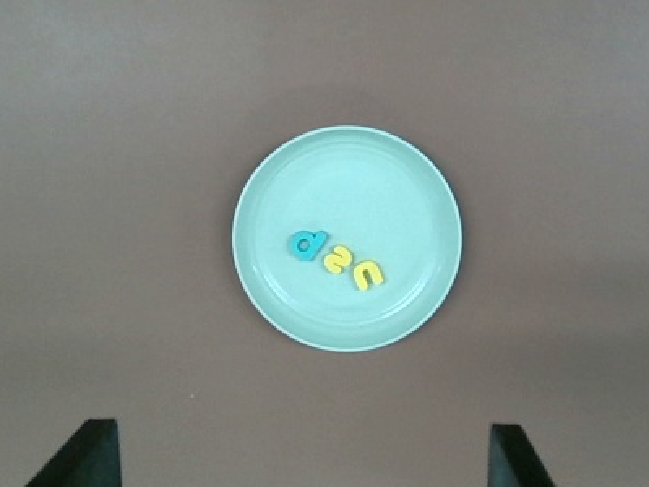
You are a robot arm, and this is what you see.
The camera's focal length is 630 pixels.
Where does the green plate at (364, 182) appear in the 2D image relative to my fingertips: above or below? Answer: above
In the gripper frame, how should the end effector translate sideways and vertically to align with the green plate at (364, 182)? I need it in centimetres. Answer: right 2.6 cm / up 3.7 cm
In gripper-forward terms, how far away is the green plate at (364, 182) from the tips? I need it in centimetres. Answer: 39.8 cm
